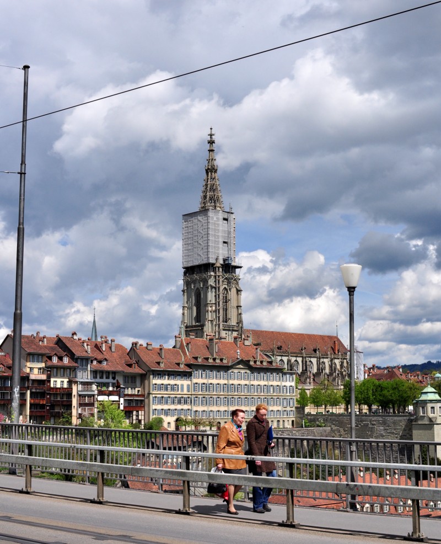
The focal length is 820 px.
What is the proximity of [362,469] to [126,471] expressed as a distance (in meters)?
4.52

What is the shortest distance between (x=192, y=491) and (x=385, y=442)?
5.16m

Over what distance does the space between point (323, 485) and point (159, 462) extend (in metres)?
4.00

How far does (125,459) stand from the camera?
16.8 metres

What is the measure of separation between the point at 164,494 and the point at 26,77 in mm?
13081

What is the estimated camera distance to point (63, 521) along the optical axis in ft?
40.4

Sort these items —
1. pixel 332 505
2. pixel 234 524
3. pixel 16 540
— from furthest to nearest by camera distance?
pixel 332 505 > pixel 234 524 > pixel 16 540

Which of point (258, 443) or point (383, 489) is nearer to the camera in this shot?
point (383, 489)

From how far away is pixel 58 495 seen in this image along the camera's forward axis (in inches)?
610

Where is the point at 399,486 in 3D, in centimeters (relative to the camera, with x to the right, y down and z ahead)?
(248, 296, 1134)

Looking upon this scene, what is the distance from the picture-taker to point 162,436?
1622cm

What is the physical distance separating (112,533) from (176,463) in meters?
4.87

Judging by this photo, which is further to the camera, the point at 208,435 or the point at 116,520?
the point at 208,435

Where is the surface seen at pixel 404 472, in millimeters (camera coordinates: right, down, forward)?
(3206, 3484, 14328)

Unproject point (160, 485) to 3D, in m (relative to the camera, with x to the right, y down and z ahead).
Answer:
(-1.17, 4.17, 16.03)

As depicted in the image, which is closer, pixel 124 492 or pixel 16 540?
pixel 16 540

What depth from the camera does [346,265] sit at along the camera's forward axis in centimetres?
1786

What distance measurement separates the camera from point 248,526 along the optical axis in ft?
40.3

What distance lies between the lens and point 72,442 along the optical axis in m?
18.5

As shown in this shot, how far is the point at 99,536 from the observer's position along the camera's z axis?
1093cm

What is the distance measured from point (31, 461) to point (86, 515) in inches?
112

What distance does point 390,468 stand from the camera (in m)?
11.7

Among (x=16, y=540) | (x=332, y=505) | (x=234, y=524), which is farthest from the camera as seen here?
(x=332, y=505)
